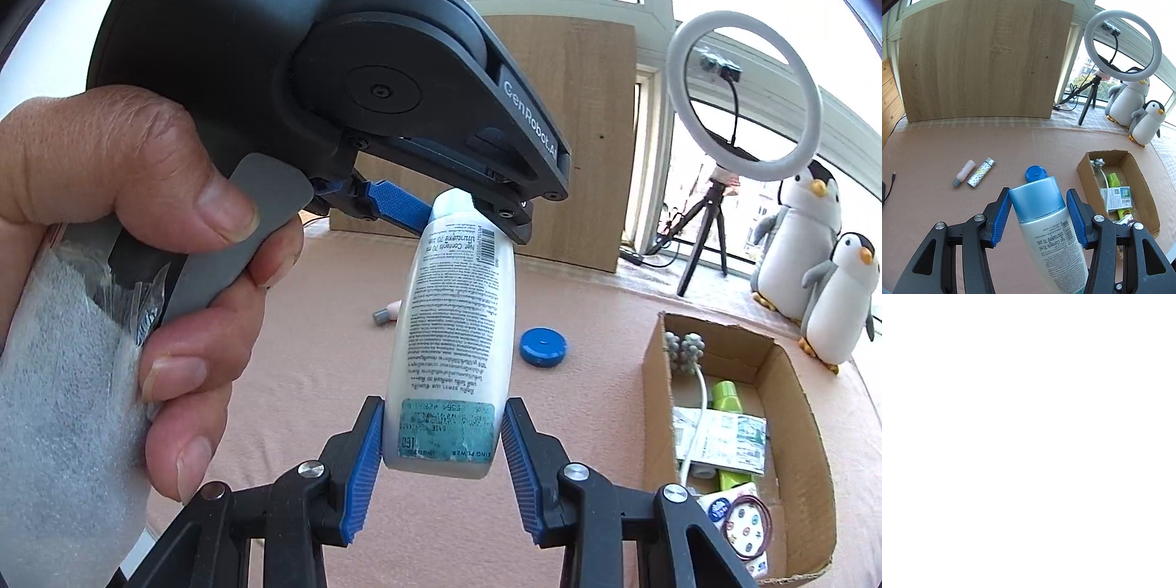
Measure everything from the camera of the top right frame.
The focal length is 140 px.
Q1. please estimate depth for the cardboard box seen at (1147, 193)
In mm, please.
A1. About 257 mm

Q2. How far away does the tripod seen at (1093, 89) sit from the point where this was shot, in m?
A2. About 0.438 m

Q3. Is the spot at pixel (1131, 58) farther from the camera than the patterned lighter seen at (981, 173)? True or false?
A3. True

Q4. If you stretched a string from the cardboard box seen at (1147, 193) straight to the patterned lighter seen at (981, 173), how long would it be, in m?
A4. About 0.431 m

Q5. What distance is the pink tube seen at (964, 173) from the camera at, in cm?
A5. About 28.5 cm

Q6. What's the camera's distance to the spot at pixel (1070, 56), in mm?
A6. About 398 mm

